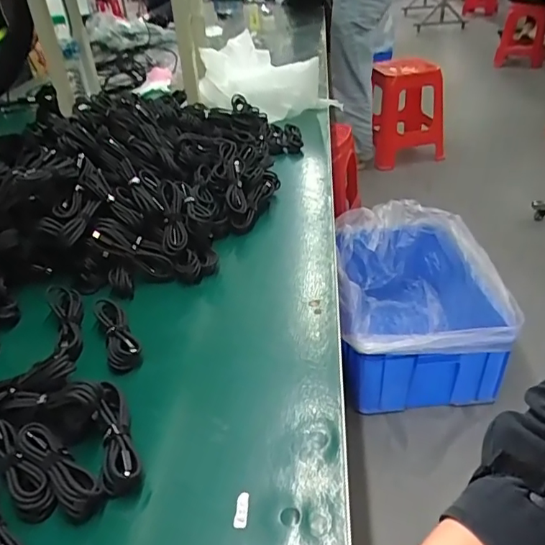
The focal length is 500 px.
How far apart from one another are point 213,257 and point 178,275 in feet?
0.181

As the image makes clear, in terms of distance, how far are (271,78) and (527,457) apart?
3.034ft

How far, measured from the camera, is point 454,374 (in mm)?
1296

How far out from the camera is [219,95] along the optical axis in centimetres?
113.5

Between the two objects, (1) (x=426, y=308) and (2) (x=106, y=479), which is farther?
(1) (x=426, y=308)

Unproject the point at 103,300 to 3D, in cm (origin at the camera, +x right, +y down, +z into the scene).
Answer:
(-20.4, 3.4, 60.7)

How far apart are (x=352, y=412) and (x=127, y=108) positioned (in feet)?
3.105

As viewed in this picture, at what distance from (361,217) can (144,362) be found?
1273 mm

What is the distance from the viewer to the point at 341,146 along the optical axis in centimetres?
172.1

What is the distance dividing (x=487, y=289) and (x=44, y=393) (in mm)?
1235

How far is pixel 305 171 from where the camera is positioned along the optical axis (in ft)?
2.962

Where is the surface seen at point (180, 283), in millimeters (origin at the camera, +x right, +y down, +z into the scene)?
(-123, 15, 665)

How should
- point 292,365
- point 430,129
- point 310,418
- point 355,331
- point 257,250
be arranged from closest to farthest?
1. point 310,418
2. point 292,365
3. point 257,250
4. point 355,331
5. point 430,129

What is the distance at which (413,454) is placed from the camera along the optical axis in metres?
1.277

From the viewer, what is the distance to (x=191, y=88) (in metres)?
1.213

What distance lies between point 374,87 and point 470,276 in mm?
1055

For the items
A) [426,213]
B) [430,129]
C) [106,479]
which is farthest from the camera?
[430,129]

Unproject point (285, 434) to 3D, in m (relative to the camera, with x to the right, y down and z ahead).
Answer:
(0.012, 0.149, 0.462)

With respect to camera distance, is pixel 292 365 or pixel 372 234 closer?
pixel 292 365

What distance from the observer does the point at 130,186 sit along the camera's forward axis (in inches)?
27.48

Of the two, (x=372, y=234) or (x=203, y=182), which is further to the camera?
(x=372, y=234)

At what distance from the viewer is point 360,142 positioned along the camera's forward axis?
2.410 meters

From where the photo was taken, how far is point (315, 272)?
25.85 inches
